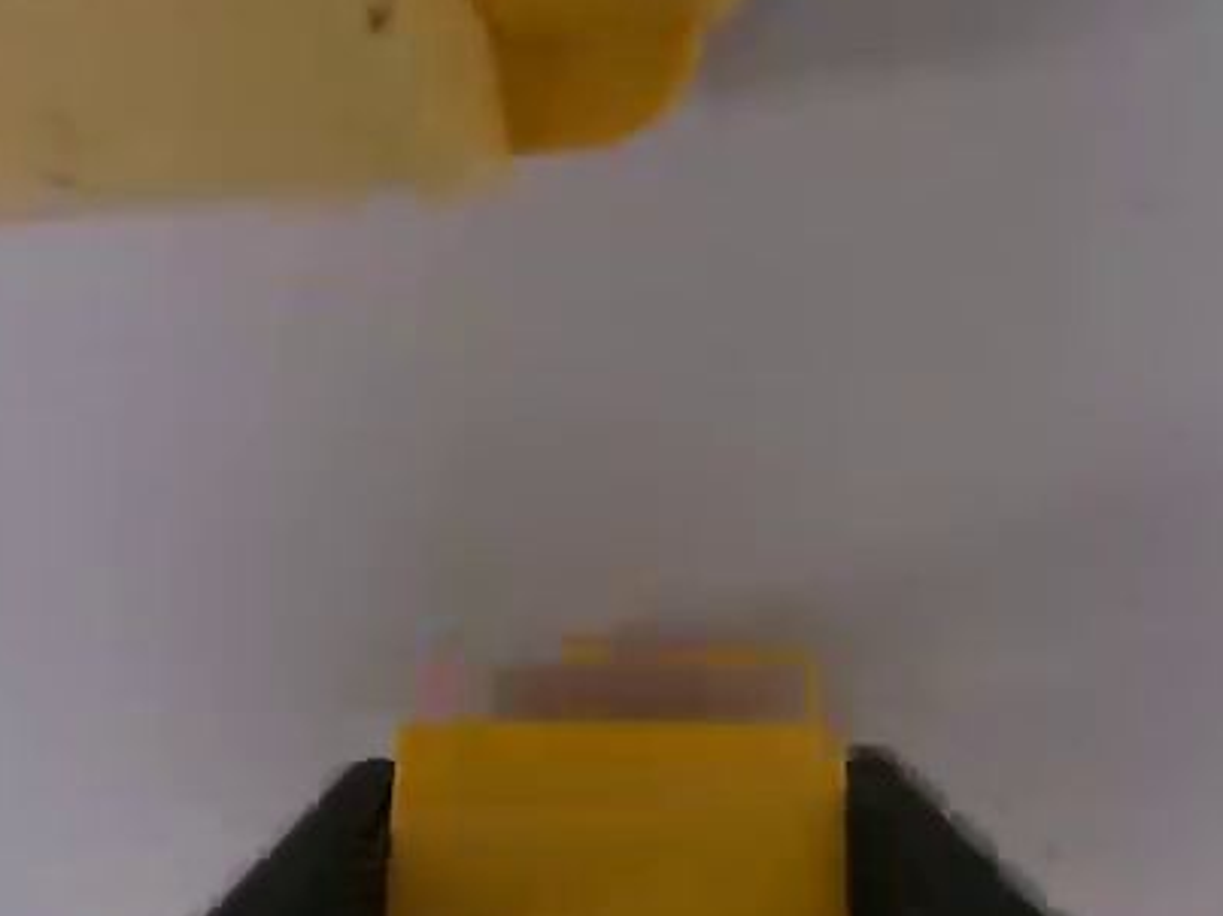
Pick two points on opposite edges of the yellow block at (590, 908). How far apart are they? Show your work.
True size ≈ 3.1 cm
Edge pixels: (386, 908), (848, 908)
Size in pixels = 848 - 386 = 462 px
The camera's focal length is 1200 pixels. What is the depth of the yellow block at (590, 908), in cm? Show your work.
Distance = focal length * true size / size in pixels = 1200 * 3.1 / 462 = 8.1 cm
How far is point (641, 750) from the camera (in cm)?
8.4
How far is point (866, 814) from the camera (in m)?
0.08
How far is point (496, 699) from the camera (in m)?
0.10
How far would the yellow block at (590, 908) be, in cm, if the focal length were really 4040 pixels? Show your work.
Distance = focal length * true size / size in pixels = 4040 * 3.1 / 462 = 27.1 cm
